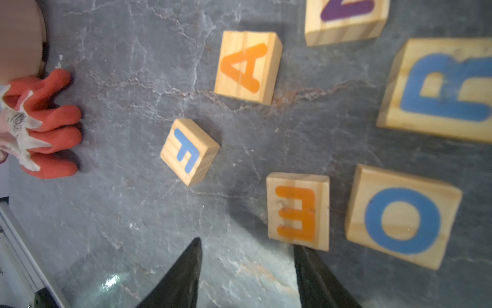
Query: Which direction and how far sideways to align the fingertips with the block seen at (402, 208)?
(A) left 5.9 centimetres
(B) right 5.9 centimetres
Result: (B) right 5.9 centimetres
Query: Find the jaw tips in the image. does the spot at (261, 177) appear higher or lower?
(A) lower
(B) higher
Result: (B) higher
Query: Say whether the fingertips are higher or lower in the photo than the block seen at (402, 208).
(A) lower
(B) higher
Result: (A) lower
